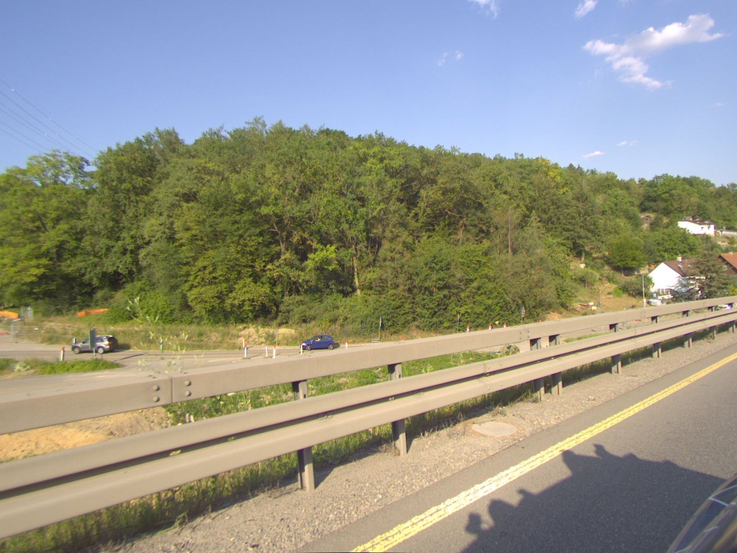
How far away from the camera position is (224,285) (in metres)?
54.6

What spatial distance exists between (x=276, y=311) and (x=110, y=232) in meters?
28.2

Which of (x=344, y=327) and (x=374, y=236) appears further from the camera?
(x=374, y=236)

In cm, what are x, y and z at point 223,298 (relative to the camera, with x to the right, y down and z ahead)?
(-1828, 269, 5726)

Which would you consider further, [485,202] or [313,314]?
[485,202]

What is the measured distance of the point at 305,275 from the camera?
2201 inches

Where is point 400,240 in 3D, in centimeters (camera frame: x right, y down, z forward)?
(411, -447, 5924)

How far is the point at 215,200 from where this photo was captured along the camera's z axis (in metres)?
56.7

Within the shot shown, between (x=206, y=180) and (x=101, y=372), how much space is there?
28692mm

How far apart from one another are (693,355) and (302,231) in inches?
2039

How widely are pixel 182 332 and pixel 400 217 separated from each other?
30.8m

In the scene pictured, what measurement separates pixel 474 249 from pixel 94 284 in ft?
191

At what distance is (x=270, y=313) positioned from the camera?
59571 millimetres

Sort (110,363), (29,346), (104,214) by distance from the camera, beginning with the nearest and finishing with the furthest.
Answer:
(110,363), (29,346), (104,214)

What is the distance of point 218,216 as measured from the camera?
178ft

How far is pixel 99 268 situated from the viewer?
6628 cm

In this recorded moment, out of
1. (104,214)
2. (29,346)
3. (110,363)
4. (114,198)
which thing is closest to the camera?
(110,363)

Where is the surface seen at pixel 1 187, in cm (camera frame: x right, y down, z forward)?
(-5258, -1232, 6407)

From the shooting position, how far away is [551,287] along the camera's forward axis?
6093 centimetres

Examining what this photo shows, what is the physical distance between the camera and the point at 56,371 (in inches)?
1586

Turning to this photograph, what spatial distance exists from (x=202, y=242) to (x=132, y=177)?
2050 cm

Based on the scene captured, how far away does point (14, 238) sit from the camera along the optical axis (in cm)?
6635

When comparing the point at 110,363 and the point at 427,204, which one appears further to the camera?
the point at 427,204
